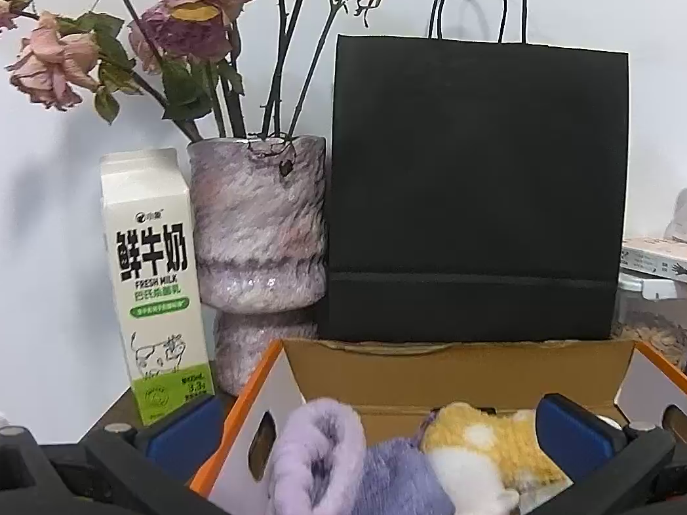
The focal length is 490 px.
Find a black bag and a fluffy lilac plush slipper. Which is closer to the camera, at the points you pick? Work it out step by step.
Black bag: pixel (475, 196), depth ≈ 39.1 cm
Fluffy lilac plush slipper: pixel (318, 448), depth ≈ 27.0 cm
Compare the depths: 27.0 < 39.1
Closer: fluffy lilac plush slipper
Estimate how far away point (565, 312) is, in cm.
40.6
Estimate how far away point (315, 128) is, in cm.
48.9
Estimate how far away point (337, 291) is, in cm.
41.1
